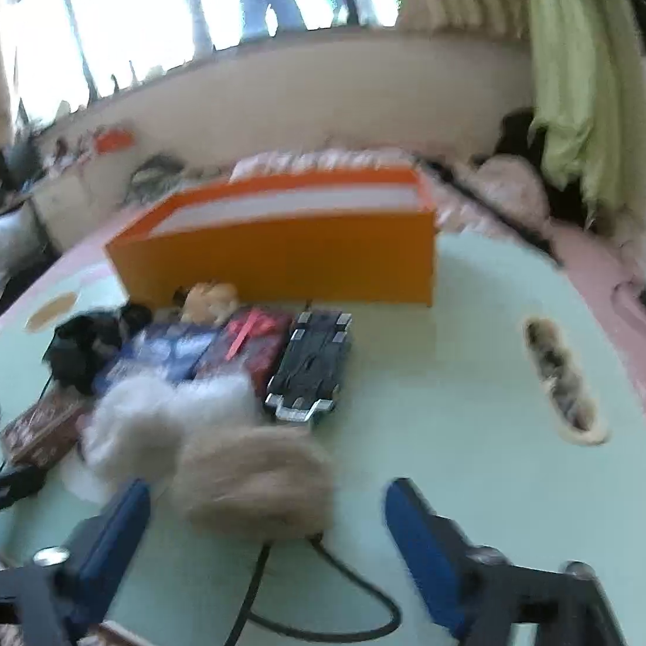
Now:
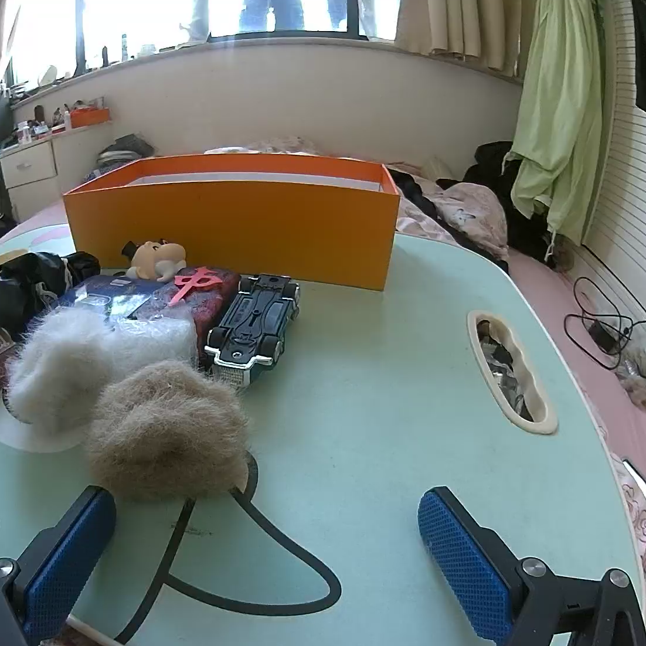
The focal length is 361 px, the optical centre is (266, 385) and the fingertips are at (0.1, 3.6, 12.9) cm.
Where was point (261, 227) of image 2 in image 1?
[303, 258]
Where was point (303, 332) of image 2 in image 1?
[359, 361]
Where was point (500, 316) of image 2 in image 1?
[549, 316]
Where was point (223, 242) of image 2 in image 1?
[269, 272]
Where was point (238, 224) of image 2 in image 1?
[281, 257]
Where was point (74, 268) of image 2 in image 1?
[128, 318]
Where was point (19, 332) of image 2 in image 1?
[85, 388]
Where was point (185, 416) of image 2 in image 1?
[256, 478]
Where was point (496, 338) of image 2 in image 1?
[547, 341]
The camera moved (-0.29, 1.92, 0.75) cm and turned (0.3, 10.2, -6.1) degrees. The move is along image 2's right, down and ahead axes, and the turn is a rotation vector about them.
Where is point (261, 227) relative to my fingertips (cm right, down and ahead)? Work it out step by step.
Same point in image 1: (303, 258)
Lens distortion: too large to triangulate
Depth by eye ≈ 19.9 cm
Right of the camera ≈ -0.3 cm
Down from the camera ≈ -9.4 cm
From the fingertips = (right, down, depth) − fingertips = (-0.3, -9.4, 19.9) − (0.1, 3.6, 12.9) = (-0.4, -13.0, 7.0) cm
If I closed now, would that point be between the fingertips? no
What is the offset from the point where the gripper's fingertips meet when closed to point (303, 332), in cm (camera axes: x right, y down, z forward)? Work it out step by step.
Same point in image 1: (359, 361)
Lens distortion: small
Without the rotation = (359, 361) rotated by (-0.3, -10.2, 6.1) degrees = (295, 370)
Parallax in y = 370 − 332 = 38 px
Pixels from centre = 370 − 385 = -15 px
Depth = (focal length × move down − pixels from centre × move ahead) / parallax = (361 × 1.92 − (-15) × 0.75) / 38 = (693.12 − (-11.25)) / 38 = 704.37 / 38 = 18.5 cm
Right of the camera = (x − centre x) × depth / focal length = (303 − 266) × 18.5 / 361 = 1.9 cm
Down from the camera = (y − centre y) × depth / focal length = (332 − 385) × 18.5 / 361 = -2.7 cm
From the fingertips = (right, down, depth) − fingertips = (1.9, -2.7, 18.5) − (0.1, 3.6, 12.9) = (1.8, -6.3, 5.6) cm
If I closed now, would that point be between the fingertips? no
